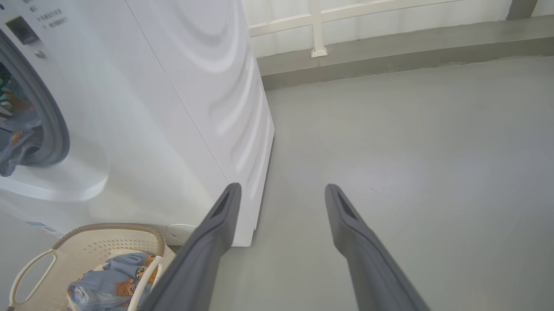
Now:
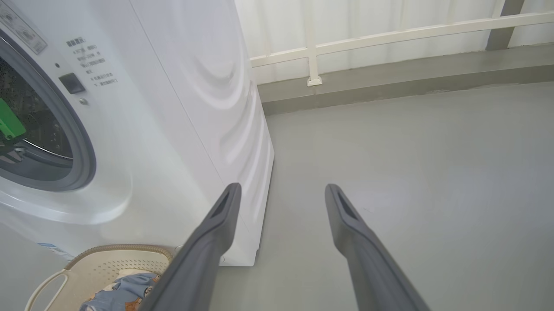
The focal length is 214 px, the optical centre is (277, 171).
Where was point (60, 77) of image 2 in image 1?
[8, 23]
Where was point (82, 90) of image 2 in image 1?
[35, 39]
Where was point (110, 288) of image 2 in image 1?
[100, 268]
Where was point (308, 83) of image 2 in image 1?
[312, 54]
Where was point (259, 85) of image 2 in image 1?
[258, 58]
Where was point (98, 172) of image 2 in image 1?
[72, 143]
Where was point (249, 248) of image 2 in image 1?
[247, 229]
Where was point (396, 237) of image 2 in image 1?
[403, 218]
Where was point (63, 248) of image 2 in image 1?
[54, 227]
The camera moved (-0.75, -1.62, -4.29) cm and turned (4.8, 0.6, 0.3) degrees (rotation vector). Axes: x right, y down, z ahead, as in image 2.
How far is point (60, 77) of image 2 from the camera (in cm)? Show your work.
Same point in image 1: (8, 23)
Lens distortion: too large to triangulate
Estimated depth ≈ 23.4 cm
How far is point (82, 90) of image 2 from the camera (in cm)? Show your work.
Same point in image 1: (35, 39)
Lens distortion: too large to triangulate
Estimated depth ≈ 24.2 cm
